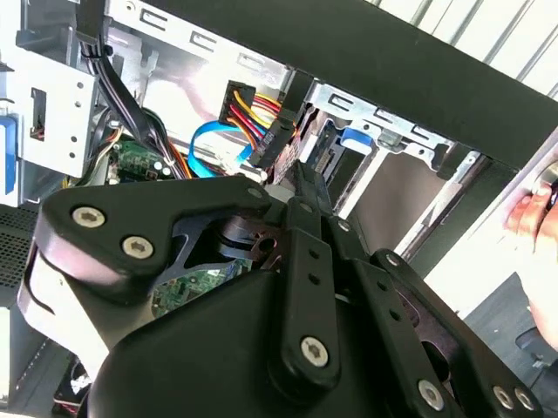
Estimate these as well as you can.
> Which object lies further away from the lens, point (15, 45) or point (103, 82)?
Point (103, 82)
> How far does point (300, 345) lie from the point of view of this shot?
0.066 m
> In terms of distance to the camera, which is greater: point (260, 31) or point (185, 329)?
Point (260, 31)
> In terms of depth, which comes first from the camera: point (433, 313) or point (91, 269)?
Point (91, 269)
